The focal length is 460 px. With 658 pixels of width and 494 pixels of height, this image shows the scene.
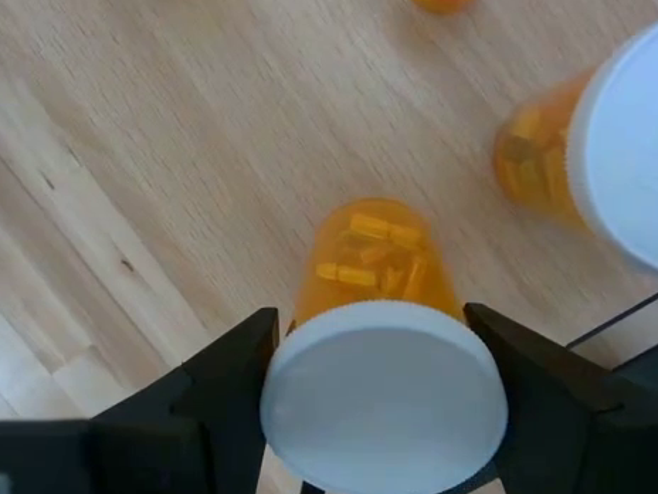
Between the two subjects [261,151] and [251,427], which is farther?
[261,151]

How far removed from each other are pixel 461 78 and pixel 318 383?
10.2 cm

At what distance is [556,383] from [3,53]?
1.188 ft

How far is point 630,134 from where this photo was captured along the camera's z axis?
0.075 m

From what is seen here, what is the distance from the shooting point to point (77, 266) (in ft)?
1.036

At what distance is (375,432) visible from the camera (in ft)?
0.288

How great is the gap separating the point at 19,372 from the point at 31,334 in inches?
1.32

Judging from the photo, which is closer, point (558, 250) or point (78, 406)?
point (558, 250)

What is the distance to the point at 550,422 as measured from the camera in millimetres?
70

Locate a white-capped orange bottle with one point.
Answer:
(373, 276)

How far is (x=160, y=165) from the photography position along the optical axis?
0.492 ft

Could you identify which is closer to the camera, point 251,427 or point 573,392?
point 573,392

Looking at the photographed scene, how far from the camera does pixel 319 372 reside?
0.084 metres

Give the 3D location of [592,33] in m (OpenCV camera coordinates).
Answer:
(0.077, -0.062, 0.134)

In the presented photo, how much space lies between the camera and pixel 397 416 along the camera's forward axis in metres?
0.086

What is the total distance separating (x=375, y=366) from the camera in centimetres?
8.3

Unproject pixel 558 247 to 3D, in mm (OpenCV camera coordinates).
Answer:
(72, 0, 145)

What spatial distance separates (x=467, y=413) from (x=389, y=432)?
0.015m
